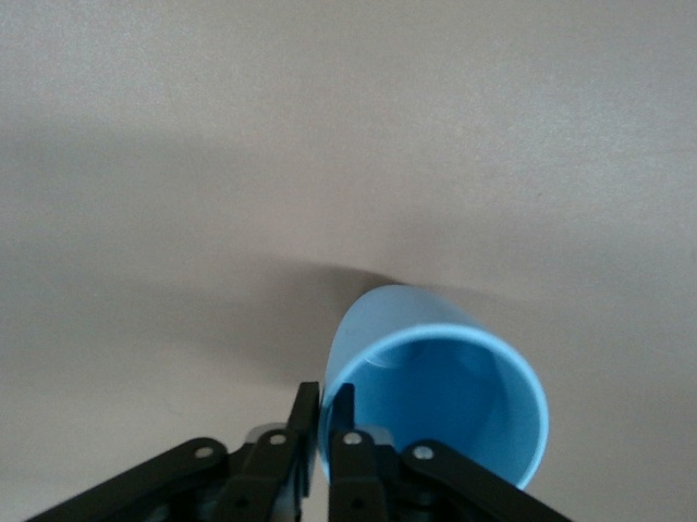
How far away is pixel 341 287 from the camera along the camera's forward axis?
0.230 meters

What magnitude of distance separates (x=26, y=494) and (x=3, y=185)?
0.624ft

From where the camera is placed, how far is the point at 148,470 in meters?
0.103

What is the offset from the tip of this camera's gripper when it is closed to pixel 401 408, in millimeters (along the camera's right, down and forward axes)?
(35, 9, 46)

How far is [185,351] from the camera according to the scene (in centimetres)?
23.8

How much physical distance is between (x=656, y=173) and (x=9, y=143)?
328 millimetres

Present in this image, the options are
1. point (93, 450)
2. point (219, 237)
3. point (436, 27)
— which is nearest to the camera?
point (436, 27)

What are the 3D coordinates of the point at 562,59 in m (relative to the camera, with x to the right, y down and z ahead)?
(0.102, -0.100, 0.202)

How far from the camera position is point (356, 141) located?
0.210m

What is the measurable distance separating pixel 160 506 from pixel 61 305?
17.9 cm

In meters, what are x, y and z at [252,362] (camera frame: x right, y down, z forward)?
(-0.057, 0.055, 0.240)

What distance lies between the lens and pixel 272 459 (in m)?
0.108

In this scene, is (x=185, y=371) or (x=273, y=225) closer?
(x=273, y=225)

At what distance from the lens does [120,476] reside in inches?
3.96

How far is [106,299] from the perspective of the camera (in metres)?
0.229

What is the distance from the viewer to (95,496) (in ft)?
0.306

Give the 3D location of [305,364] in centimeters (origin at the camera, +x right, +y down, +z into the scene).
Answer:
(-2.7, 5.7, 24.1)

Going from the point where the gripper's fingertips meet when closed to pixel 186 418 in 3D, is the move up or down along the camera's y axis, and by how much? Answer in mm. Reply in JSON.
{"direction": "down", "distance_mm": 28}

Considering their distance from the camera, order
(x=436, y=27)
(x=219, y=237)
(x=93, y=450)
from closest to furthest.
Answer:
1. (x=436, y=27)
2. (x=219, y=237)
3. (x=93, y=450)

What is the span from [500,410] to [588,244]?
0.359 feet

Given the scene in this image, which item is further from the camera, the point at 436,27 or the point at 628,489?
the point at 628,489

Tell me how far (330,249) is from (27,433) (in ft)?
0.698

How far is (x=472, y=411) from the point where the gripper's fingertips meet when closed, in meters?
0.071

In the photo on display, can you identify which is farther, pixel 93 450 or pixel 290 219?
pixel 93 450

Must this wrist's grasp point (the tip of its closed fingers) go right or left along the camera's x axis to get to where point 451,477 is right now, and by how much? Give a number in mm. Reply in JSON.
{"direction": "right", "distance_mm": 34}

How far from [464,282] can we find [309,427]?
0.131m

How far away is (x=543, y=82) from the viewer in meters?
0.205
